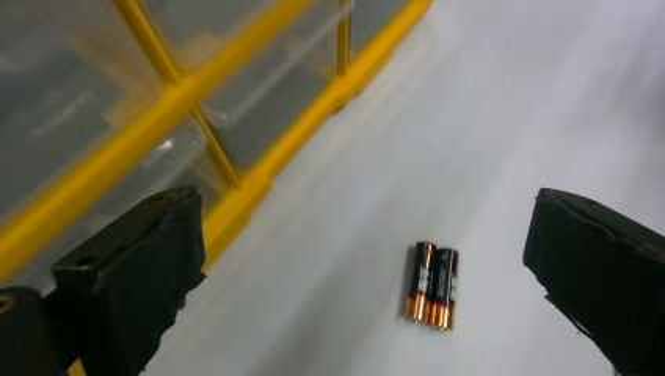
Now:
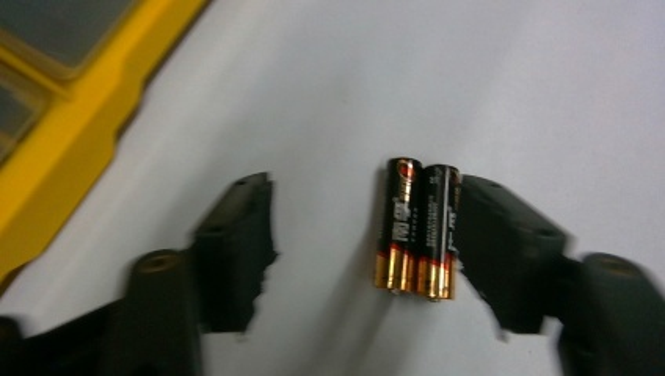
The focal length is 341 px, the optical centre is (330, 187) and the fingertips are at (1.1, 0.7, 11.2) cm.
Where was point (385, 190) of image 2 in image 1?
[414, 260]
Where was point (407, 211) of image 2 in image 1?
[427, 273]
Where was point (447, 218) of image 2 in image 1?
[451, 280]
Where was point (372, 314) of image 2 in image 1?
[402, 335]
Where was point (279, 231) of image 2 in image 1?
[347, 278]
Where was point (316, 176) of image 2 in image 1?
[371, 247]
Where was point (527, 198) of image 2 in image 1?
[500, 273]
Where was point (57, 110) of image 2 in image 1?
[231, 194]
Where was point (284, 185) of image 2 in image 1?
[351, 251]
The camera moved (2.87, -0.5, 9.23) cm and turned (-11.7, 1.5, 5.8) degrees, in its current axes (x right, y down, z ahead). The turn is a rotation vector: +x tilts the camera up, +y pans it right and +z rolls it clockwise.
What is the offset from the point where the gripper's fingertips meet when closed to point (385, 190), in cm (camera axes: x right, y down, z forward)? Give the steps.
Same point in image 1: (414, 260)
Lens distortion: small
Corrected for the turn = (414, 260) rotated by (11.7, -1.5, -5.8) degrees = (406, 181)
Disparity in x = 406 - 385 = 21 px
Pixels from centre = 406 - 330 = 76 px
Depth = (focal length × move right - pixels from centre × move ahead) / disparity = (341 × 2.87 - 76 × 9.23) / 21 = (978.67 - 701.48) / 21 = 277.19 / 21 = 13.2 cm
Right of the camera = (x - centre x) × depth / focal length = (385 - 330) × 13.2 / 341 = 2.1 cm
Down from the camera = (y - centre y) × depth / focal length = (190 - 187) × 13.2 / 341 = 0.1 cm
Offset = (right, down, depth) - fingertips = (2.1, 0.1, 13.2) - (1.1, 0.7, 11.2) = (1.0, -0.6, 2.0) cm
Would closing now pinch that exact spot? no
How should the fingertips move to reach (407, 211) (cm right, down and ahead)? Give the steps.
Same point in image 1: (427, 273)
Lens distortion: small
Corrected for the turn = (427, 273) rotated by (11.7, -1.5, -5.8) degrees = (419, 192)
Disparity in y = 192 - 211 = -19 px
Pixels from centre = 192 - 187 = 5 px
Depth = (focal length × move down - pixels from centre × move ahead) / disparity = (341 × (-0.5) - 5 × 9.23) / (-19) = (-170.5 - 46.15) / (-19) = -216.65 / (-19) = 11.4 cm
Right of the camera = (x - centre x) × depth / focal length = (407 - 330) × 11.4 / 341 = 2.6 cm
Down from the camera = (y - centre y) × depth / focal length = (211 - 187) × 11.4 / 341 = 0.8 cm
Offset = (right, down, depth) - fingertips = (2.6, 0.8, 11.4) - (1.1, 0.7, 11.2) = (1.5, 0.1, 0.2) cm
Would closing now pinch that exact spot? yes
